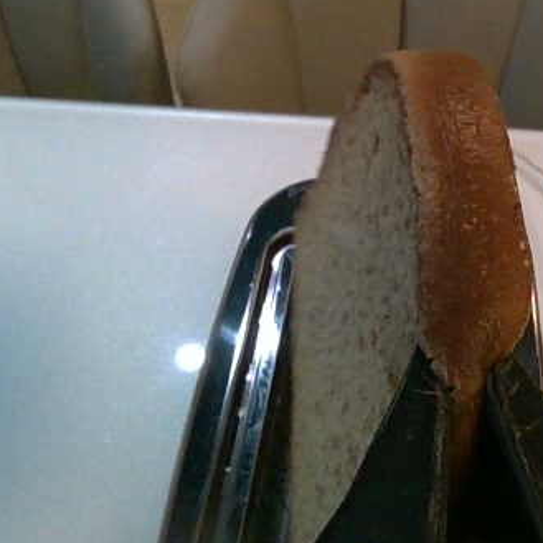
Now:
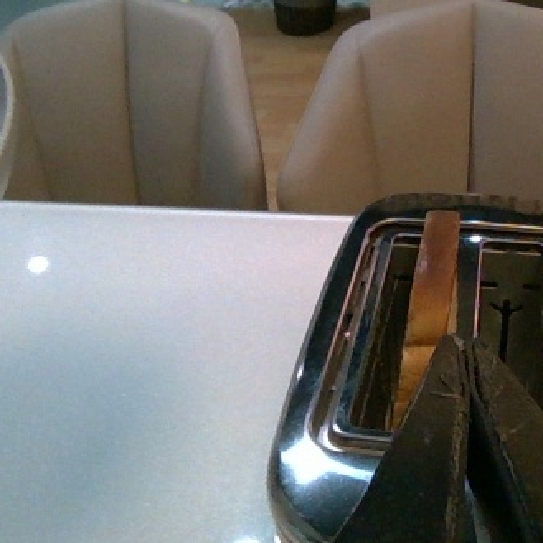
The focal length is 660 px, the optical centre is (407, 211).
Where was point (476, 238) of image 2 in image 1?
hidden
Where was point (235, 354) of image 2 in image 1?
[133, 302]
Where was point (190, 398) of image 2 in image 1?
[85, 361]
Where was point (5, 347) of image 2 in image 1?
out of view
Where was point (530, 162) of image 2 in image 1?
[470, 36]
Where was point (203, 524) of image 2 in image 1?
[108, 513]
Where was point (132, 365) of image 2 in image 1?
[16, 319]
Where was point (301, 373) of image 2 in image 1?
[182, 487]
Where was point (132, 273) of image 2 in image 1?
[7, 192]
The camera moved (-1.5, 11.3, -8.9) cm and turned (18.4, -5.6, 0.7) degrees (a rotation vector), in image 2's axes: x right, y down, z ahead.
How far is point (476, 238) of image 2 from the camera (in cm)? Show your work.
Match in image 1: hidden, so can't triangulate
Depth ≈ 39.8 cm
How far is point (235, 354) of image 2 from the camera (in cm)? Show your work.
Match in image 1: (133, 302)
Lens distortion: small
Corrected for the turn = (133, 302) rotated by (-18.4, 5.6, -0.7) degrees = (185, 532)
Shift in y = 532 − 354 = 178 px
Pixels from centre = 532 − 211 = 321 px
Depth = (focal length × move down − pixels from centre × move ahead) ÷ shift = (660 × 11.3 − 321 × (-8.9)) ÷ 178 = (7458 − (-2856.9)) ÷ 178 = 10314.9 ÷ 178 = 57.9 cm
